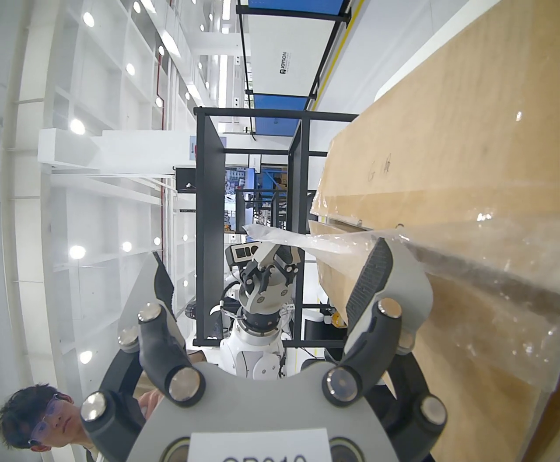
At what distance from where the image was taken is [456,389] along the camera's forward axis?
0.096 meters

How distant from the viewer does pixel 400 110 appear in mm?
152

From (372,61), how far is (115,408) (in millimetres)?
2299

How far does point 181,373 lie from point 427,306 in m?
0.082

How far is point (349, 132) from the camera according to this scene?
25.3 cm

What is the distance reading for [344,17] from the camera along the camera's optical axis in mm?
1946

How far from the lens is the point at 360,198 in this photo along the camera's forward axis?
0.204m

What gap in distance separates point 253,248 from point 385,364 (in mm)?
313

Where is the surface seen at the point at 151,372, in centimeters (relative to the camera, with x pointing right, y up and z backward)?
(-3.7, -4.3, -6.5)

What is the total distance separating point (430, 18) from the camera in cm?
99.1

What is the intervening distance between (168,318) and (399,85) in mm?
217

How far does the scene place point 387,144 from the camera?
0.543 ft

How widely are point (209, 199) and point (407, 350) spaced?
0.770 m

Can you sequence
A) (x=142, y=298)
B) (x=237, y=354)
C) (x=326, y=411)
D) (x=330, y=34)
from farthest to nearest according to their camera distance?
(x=330, y=34) > (x=237, y=354) > (x=142, y=298) > (x=326, y=411)

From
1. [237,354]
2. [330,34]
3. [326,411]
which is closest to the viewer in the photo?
[326,411]

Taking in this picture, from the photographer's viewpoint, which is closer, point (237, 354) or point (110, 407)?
point (110, 407)

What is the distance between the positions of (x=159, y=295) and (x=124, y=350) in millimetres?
22

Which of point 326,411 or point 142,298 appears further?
point 142,298

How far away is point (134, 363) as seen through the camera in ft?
0.233

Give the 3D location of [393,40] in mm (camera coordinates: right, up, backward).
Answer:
(839, 1331, -1330)

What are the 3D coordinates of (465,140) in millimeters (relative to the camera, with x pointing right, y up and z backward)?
(93, 44, -94)

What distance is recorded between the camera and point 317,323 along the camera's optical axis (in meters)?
1.297

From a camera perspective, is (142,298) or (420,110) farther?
(420,110)
